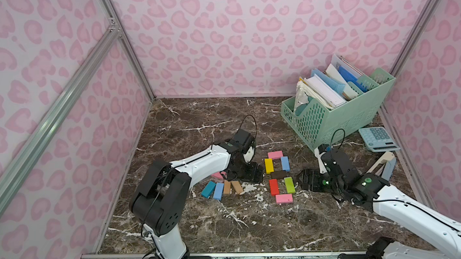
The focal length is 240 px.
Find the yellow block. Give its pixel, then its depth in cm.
(270, 166), 97.3 cm
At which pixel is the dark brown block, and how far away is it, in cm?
(276, 174), 95.9 cm
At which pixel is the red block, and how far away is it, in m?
(274, 183), 0.927 m
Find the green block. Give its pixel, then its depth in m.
(290, 188), 0.908 m
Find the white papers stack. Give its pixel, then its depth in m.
(308, 87), 0.898 m
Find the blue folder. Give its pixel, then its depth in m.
(348, 76), 0.995 m
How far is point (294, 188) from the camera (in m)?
0.910
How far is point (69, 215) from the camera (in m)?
0.742
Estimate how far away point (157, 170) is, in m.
0.495
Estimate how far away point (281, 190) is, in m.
0.919
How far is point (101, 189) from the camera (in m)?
0.895
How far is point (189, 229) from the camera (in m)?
0.835
